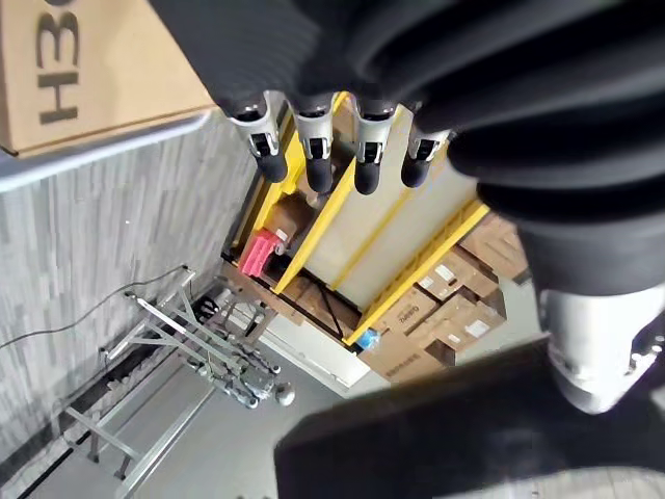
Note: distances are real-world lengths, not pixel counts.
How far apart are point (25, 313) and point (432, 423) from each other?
166.2cm

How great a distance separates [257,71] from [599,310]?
127 millimetres

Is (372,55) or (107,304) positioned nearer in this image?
(372,55)

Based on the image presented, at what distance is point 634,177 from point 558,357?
0.353ft

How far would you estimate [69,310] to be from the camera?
1.493 metres

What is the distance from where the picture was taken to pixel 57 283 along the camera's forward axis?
1313 mm

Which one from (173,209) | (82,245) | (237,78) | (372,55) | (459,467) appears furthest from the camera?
(173,209)

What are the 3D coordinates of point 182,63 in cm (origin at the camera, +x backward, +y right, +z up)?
(-39.2, -18.9, 24.6)

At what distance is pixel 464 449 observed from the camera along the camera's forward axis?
177 mm

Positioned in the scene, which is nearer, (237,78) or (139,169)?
(237,78)

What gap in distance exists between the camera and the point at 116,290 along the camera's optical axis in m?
1.750

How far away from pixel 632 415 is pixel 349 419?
14.8cm

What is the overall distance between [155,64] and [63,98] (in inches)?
4.23

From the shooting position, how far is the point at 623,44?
0.044 metres

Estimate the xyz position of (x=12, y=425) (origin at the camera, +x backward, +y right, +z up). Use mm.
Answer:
(-1700, -1734, -837)

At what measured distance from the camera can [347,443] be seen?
0.197m

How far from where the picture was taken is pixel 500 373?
0.186 m

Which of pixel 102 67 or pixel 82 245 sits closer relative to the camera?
pixel 102 67

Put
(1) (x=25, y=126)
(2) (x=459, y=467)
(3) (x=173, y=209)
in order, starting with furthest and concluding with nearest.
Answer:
(3) (x=173, y=209)
(1) (x=25, y=126)
(2) (x=459, y=467)

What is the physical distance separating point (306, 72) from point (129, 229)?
1.724 meters

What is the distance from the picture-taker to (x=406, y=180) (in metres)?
0.205

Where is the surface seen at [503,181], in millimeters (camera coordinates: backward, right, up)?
(-81, 41, 22)

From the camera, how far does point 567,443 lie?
0.546ft
